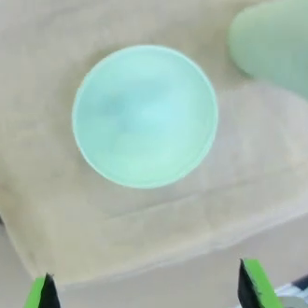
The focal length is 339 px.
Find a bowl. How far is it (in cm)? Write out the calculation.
Position in the image: (144, 116)
Opposite edges: (145, 45), (145, 188)
Size in the image = 188 - 45 = 143 px
Actual size ≈ 12.4 cm
Depth = focal length * actual size / size in the image = 339 * 12.4 / 143 = 29.4 cm
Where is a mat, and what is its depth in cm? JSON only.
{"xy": [12, 35], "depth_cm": 27.6}
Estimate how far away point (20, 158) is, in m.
0.317
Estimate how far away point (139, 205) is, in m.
0.354
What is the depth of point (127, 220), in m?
0.359
